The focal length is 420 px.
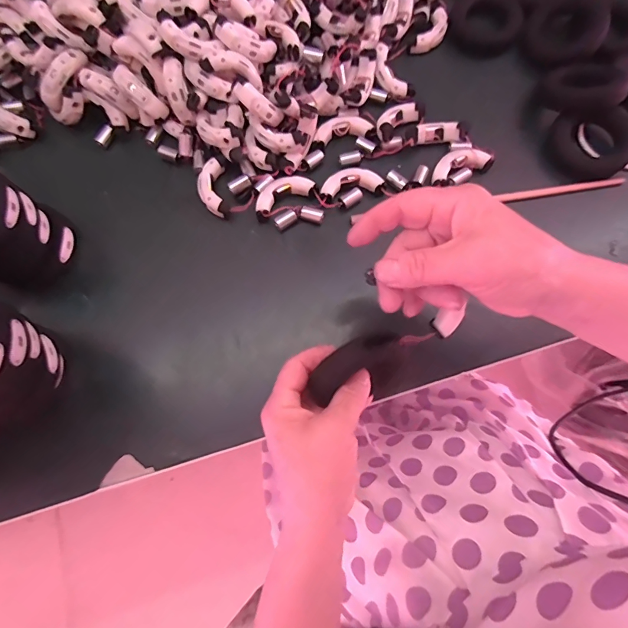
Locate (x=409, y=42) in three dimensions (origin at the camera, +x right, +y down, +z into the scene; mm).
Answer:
(94, -268, 410)

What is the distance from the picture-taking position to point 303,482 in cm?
23.9

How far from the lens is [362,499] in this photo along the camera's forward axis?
406 millimetres

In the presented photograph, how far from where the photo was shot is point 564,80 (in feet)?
1.25

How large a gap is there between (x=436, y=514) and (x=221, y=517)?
975 millimetres

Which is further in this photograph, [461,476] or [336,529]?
[461,476]

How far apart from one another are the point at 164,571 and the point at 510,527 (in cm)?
107.9

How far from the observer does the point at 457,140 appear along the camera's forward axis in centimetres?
38.0

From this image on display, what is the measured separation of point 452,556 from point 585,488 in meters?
0.14

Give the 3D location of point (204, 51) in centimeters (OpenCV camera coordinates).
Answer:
(-9.1, -21.8, 34.6)

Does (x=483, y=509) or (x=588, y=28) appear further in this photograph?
(x=588, y=28)

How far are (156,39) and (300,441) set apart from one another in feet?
1.12

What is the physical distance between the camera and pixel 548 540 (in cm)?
29.8

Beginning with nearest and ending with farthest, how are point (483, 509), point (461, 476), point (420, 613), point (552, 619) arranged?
point (552, 619)
point (420, 613)
point (483, 509)
point (461, 476)

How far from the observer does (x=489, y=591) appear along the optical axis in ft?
0.93

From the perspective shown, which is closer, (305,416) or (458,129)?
(305,416)

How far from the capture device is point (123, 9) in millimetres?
365

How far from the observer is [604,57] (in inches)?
15.62

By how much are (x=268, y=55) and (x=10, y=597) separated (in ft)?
4.88

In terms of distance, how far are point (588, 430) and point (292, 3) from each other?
91.1 centimetres

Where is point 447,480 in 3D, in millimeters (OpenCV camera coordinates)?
(120, 150, 373)

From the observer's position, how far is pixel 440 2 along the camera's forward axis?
1.367ft

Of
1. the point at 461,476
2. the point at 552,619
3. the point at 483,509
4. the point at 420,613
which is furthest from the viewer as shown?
the point at 461,476
